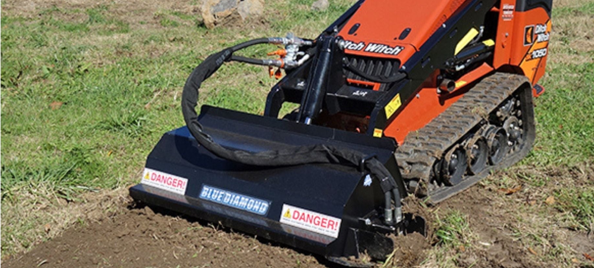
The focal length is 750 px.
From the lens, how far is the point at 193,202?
4.72 metres

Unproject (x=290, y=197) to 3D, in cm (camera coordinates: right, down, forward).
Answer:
(-4, 37, 440)

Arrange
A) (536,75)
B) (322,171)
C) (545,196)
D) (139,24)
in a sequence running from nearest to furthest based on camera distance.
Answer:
(322,171) → (545,196) → (536,75) → (139,24)

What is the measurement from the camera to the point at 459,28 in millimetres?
5581

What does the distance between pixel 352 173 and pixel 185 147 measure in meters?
1.27

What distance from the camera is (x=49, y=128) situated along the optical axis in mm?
7276

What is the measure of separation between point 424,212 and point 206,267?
144cm

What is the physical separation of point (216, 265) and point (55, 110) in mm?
4295

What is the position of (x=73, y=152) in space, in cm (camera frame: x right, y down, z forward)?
(-186, 15, 635)

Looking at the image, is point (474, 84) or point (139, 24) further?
point (139, 24)

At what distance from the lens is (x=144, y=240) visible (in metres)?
4.65

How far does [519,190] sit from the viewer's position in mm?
5651

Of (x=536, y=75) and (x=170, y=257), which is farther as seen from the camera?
(x=536, y=75)

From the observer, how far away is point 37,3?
15408 millimetres

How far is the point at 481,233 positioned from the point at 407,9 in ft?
6.04

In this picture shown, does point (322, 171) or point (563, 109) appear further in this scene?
point (563, 109)

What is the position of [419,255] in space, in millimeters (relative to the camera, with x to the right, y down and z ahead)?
(725, 721, 4437)

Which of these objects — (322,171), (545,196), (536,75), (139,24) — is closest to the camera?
(322,171)

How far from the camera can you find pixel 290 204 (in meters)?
4.38

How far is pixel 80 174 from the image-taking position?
19.0 ft

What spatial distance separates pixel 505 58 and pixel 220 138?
107 inches

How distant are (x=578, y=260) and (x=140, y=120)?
431 centimetres

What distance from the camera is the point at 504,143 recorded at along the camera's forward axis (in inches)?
242
